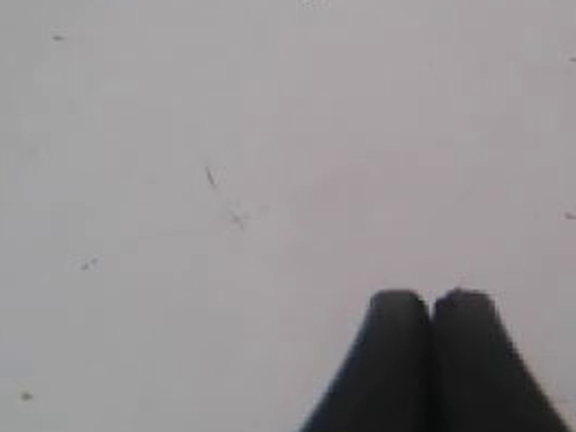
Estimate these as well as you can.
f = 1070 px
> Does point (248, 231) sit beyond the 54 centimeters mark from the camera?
No
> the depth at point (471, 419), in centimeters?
9.0 centimeters
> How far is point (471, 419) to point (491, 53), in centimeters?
20.8 centimeters
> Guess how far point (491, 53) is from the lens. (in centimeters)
28.5 centimeters
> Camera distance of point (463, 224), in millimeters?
255 millimeters
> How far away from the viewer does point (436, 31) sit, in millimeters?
293 millimeters
